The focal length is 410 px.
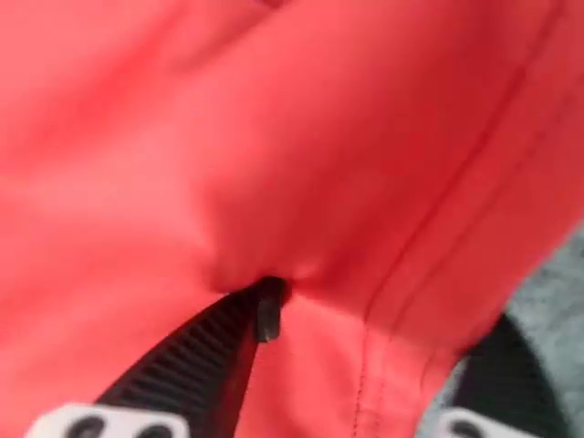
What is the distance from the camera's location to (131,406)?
3.06 inches

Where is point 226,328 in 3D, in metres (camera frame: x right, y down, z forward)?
(-0.019, 0.028, 0.107)

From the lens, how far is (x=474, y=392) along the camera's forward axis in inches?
3.26

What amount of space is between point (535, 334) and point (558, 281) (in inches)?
0.89

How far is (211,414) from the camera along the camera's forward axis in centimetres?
8.1

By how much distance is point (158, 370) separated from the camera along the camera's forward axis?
0.289 feet

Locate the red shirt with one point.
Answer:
(275, 138)

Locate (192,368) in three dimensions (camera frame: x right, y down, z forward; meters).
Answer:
(-0.024, 0.033, 0.092)

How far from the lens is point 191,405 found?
0.082m

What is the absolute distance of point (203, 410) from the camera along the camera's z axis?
0.082 metres

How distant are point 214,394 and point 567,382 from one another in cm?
12.5

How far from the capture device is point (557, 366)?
13.7cm

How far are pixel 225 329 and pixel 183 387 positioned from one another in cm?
2.1

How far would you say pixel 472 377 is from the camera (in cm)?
8.7
